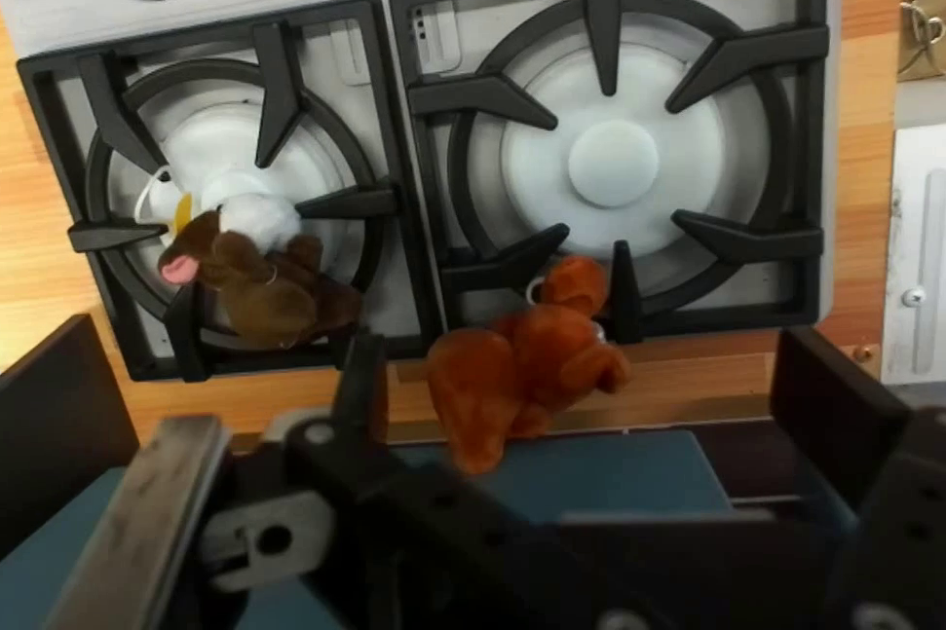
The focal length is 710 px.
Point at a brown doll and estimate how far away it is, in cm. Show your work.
Pixel: (286, 305)
Edges: (191, 221), (333, 330)
Size in pixels = sqrt((333 - 191)^2 + (330 - 221)^2) = 179 px
Real size: about 6.0 cm
Distance = focal length * real size / size in pixels = 710 * 6.0 / 179 = 23.8 cm
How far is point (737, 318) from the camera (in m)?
0.26
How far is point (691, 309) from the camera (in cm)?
27.0
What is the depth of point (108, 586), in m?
0.08
